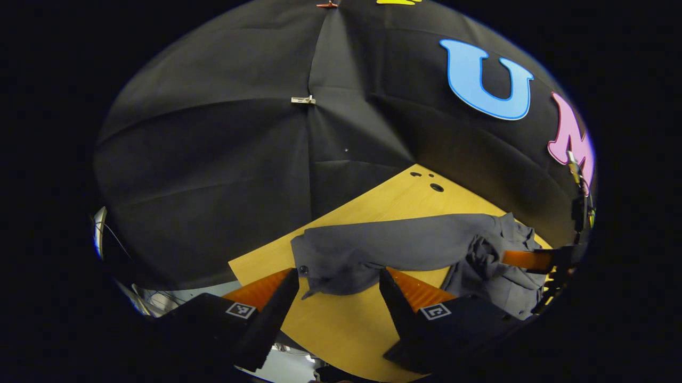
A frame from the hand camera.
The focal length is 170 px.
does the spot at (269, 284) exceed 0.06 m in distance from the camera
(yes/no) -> yes
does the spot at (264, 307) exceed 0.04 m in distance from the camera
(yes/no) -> yes
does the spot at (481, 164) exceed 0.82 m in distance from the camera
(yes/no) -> no
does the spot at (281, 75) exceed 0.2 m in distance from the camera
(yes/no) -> yes
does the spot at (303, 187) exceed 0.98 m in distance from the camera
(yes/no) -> no
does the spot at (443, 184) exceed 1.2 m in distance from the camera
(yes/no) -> no
